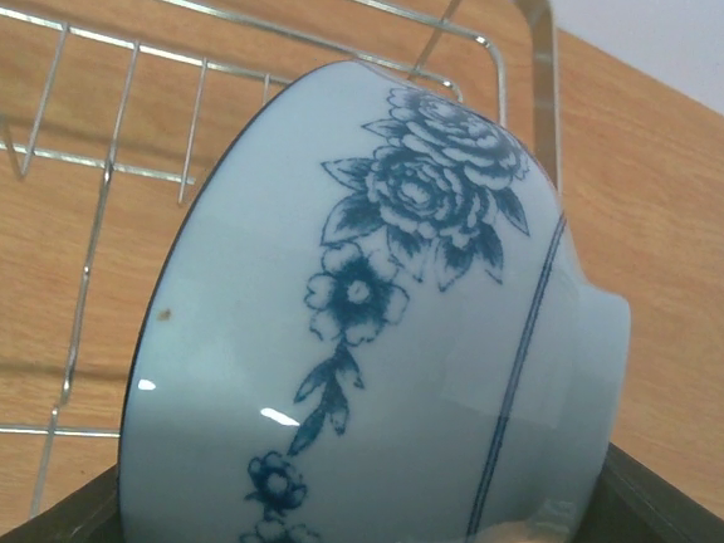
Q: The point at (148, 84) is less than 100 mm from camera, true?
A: no
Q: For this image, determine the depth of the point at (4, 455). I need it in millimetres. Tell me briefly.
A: 200 mm or so.
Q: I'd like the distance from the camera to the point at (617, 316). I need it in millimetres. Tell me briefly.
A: 80 mm from the camera.
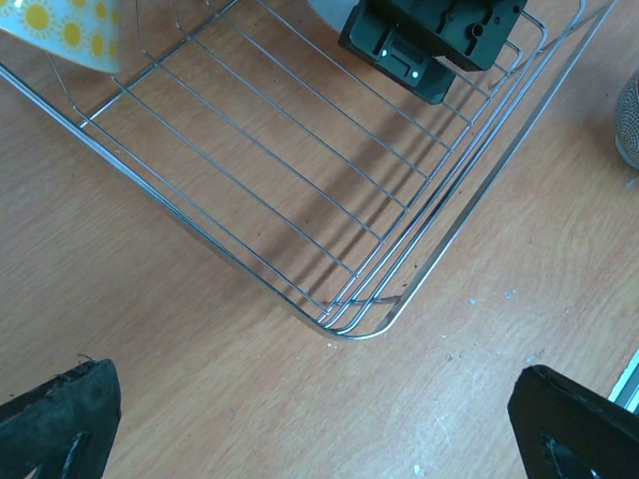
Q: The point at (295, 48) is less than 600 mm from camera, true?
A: yes
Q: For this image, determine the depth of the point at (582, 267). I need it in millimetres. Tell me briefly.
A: 321 mm or so.
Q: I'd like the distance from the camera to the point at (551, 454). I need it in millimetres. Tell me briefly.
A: 82 mm from the camera.
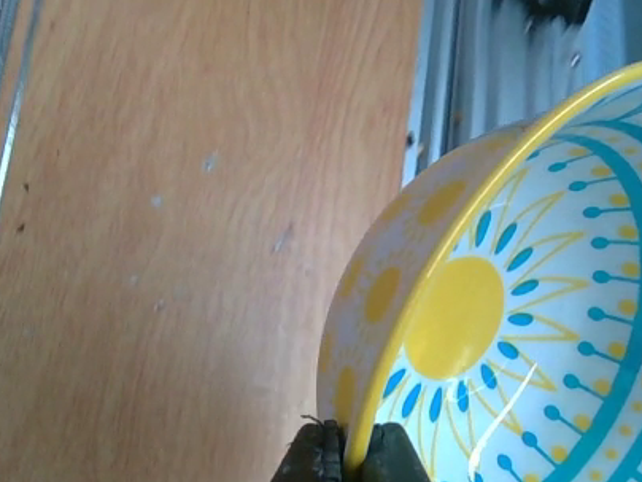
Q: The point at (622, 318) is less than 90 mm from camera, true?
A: no
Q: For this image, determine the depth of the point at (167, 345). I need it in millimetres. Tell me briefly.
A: 240 mm or so.
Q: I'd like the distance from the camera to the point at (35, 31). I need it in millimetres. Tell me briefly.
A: 252 mm from the camera.
